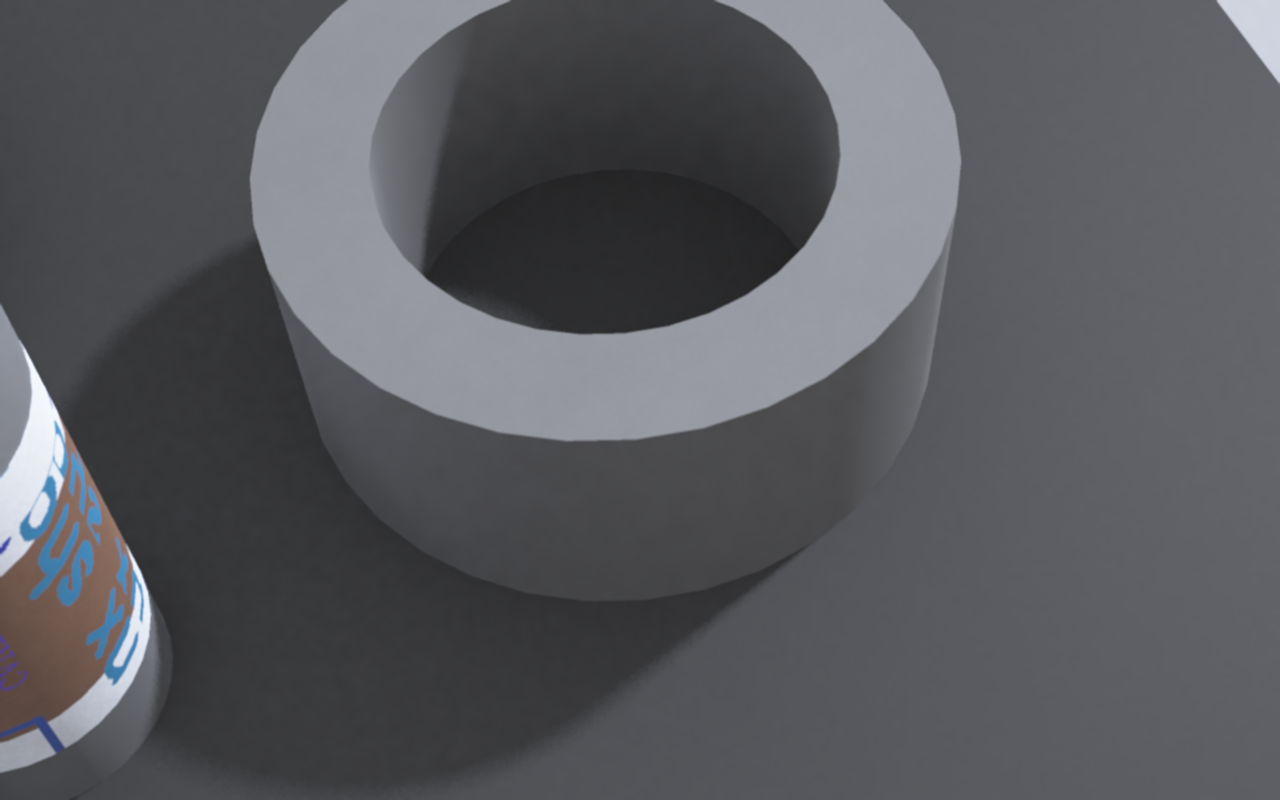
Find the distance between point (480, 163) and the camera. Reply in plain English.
The distance between the lens and point (480, 163) is 13.5 inches.
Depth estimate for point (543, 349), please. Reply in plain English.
From the viewpoint of this photo, point (543, 349) is 10.8 inches away.
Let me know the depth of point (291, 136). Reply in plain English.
From the lens, point (291, 136) is about 11.8 inches away.
